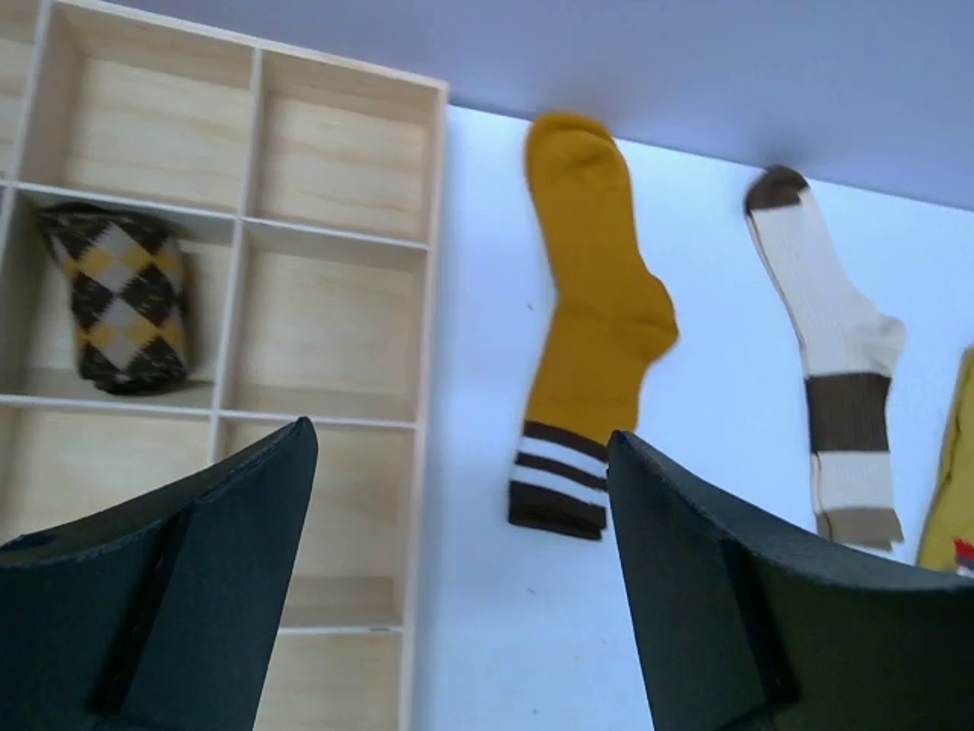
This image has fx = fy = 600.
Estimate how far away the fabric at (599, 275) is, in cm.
44.6
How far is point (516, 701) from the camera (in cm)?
38.2
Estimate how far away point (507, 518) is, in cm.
39.8
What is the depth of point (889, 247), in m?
0.540
